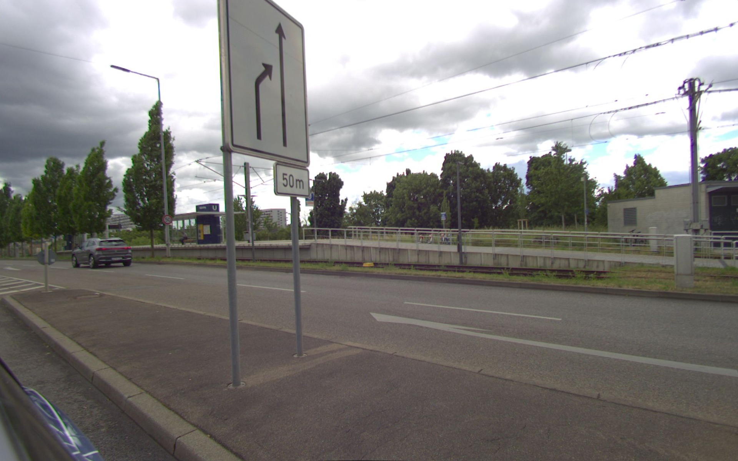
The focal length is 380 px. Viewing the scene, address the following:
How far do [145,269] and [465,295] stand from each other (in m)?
16.0

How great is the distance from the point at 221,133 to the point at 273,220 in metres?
49.0

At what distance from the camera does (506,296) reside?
8.75 m

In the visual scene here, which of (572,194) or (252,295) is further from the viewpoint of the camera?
(572,194)

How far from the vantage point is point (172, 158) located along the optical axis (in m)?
26.7

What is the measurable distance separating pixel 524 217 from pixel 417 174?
17.3m

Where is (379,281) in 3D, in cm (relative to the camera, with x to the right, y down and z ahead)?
(50, 158, 1187)

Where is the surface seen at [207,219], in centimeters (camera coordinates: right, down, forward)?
(-1407, -85, 3458)

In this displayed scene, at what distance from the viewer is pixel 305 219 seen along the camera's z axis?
6433 cm

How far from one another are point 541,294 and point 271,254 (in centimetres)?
2043

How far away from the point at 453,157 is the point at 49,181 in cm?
4307

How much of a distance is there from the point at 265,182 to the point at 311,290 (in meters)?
23.8

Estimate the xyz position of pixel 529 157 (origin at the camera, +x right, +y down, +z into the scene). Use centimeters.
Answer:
(1905, -798, 4399)

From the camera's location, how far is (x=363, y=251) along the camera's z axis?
21.6 metres

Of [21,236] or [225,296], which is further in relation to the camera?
[21,236]

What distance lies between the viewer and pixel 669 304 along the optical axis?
726 cm

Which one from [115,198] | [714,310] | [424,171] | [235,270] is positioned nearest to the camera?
[714,310]

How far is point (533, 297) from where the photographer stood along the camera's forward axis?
8.39 metres

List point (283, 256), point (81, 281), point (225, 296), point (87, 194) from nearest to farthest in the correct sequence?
point (225, 296), point (81, 281), point (283, 256), point (87, 194)

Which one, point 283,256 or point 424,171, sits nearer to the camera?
point 283,256

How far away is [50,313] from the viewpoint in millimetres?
7071

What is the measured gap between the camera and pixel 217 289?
35.6 ft

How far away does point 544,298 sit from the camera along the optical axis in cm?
820
